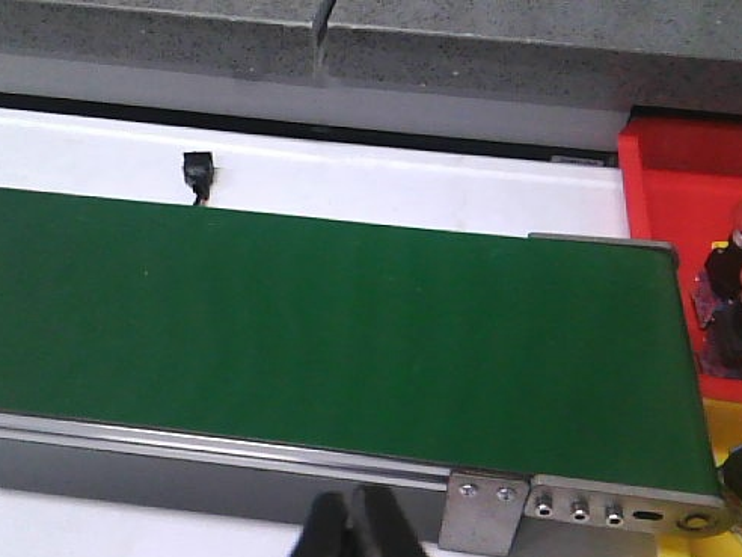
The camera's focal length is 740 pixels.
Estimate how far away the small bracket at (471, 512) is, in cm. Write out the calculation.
Real size ≈ 3.4 cm
Opposite edges: (443, 508), (521, 519)
Size in the image = √((521 - 443)² + (519 - 508)²) = 79 px
Distance from the camera = focal length · real size / size in the image = 740 · 3.4 / 79 = 31.8 cm
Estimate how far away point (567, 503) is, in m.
0.308
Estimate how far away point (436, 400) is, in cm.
33.4
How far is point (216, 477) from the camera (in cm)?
34.4
